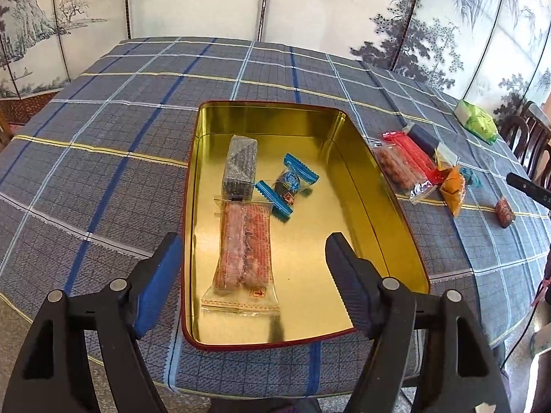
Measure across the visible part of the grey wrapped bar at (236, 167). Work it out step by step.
True size ~ 2.6 cm
Opposite edges: (225, 166), (255, 170)
Size in pixels = sqrt((255 - 225)**2 + (170 - 166)**2) = 30 px
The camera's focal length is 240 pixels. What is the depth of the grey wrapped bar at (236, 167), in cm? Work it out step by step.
Depth = focal length * true size / size in pixels = 240 * 2.6 / 30 = 20.8 cm
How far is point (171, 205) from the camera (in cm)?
21.5
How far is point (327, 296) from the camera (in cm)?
17.2
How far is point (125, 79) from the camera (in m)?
0.381
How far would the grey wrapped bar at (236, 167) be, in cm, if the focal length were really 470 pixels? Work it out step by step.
Depth = focal length * true size / size in pixels = 470 * 2.6 / 30 = 40.7 cm
